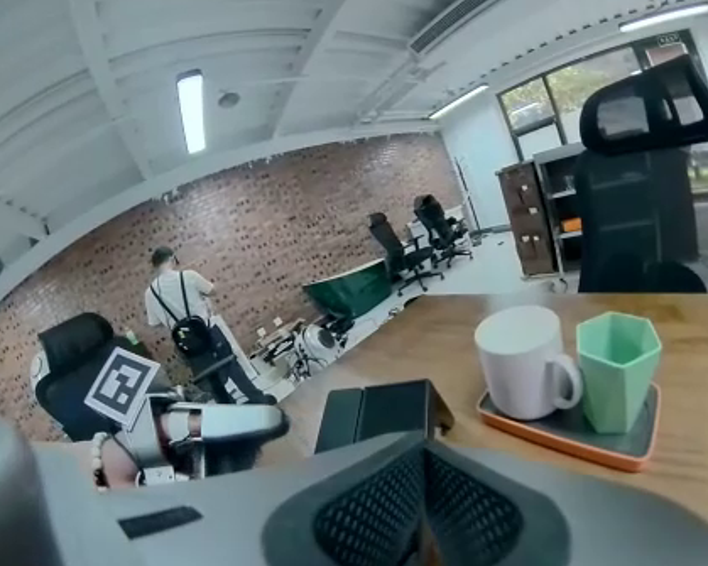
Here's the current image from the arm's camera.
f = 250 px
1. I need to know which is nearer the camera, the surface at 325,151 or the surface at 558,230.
The surface at 558,230 is closer.
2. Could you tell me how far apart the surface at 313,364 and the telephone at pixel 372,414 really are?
Around 1.99m.
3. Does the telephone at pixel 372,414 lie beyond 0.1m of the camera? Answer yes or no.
yes
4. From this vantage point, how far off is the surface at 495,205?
Its depth is about 4.12m.
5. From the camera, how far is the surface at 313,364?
2.09m.
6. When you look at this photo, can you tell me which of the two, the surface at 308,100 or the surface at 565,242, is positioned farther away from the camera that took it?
The surface at 308,100, it's more distant.
